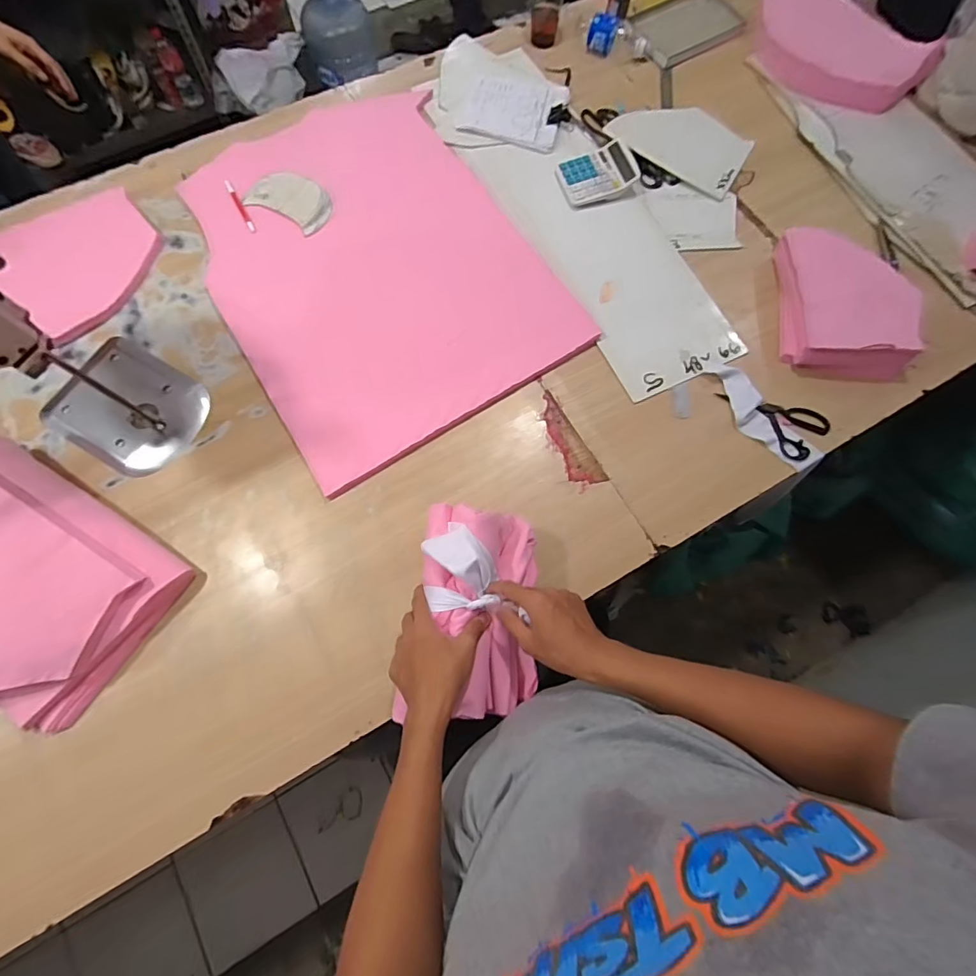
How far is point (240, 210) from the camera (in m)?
0.924
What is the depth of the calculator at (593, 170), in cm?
96.3
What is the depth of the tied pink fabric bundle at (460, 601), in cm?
63.1
